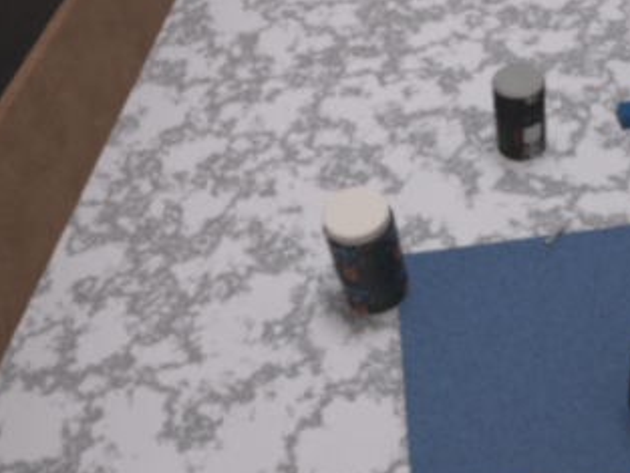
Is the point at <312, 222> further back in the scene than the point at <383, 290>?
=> Yes.
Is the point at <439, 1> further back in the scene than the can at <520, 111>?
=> Yes.
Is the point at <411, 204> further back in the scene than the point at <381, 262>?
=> Yes.
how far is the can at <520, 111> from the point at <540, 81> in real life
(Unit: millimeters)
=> 44 mm.
